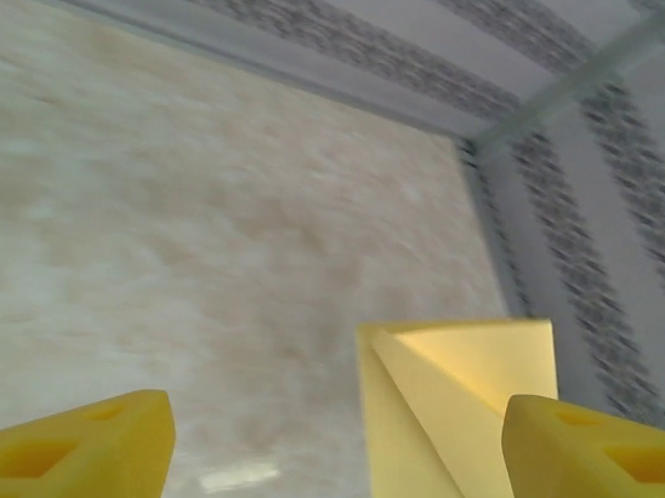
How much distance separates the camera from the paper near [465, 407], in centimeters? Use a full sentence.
In this image, the depth of the paper near [465, 407] is roughly 20.3 cm.
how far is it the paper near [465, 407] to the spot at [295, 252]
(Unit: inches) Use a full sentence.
distance from the paper near [465, 407] to the spot at [295, 252] is roughly 12.7 in
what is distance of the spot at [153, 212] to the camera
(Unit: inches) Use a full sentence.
The spot at [153, 212] appears at a camera distance of 16.8 in.
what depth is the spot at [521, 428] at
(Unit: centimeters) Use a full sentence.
The estimated depth of the spot at [521, 428] from the camera is 8.6 cm.
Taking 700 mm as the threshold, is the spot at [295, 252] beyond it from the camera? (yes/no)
no
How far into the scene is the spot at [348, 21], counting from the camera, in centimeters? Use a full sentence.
The spot at [348, 21] has a depth from the camera of 57.4 cm.
